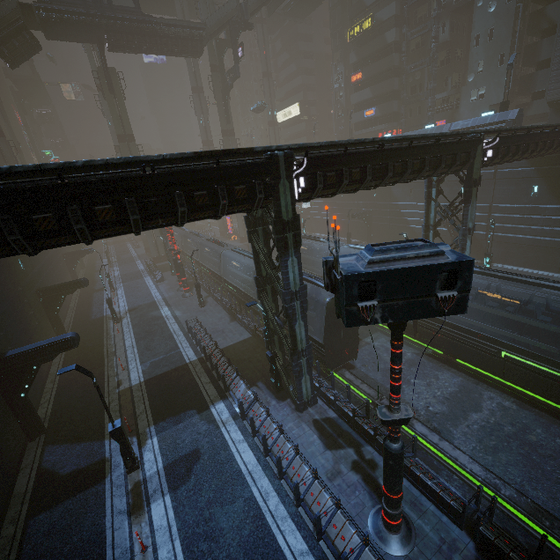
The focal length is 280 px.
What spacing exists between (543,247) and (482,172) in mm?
8969

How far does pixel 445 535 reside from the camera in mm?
8963

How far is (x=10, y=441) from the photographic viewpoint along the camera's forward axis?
525 inches

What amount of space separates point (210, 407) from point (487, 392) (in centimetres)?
1510

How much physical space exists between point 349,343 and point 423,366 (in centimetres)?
519

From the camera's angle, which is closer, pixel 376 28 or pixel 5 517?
pixel 5 517

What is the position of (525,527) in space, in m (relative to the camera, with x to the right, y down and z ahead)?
(8.36, 8.46, 9.64)

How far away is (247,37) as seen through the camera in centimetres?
7873

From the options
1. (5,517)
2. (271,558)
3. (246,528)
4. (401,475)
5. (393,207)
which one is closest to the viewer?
(401,475)

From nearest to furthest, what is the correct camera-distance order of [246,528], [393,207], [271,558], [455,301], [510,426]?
[455,301] < [271,558] < [246,528] < [510,426] < [393,207]

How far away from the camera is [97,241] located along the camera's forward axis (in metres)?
77.9

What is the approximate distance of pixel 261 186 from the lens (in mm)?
9592

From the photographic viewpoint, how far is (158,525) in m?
10.2

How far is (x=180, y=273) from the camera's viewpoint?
99.7 ft

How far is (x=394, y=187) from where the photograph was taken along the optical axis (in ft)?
121

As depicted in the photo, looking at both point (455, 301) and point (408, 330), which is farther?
point (408, 330)

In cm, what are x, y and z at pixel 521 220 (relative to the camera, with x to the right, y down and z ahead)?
(2245, -552, 2627)

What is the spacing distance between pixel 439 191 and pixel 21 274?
3167 cm

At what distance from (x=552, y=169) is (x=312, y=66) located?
5623 cm

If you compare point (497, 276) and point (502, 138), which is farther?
point (502, 138)

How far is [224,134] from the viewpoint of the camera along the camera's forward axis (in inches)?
1832

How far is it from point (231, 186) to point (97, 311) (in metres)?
27.9

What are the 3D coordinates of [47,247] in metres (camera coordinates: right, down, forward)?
(-6.34, -0.88, 7.67)
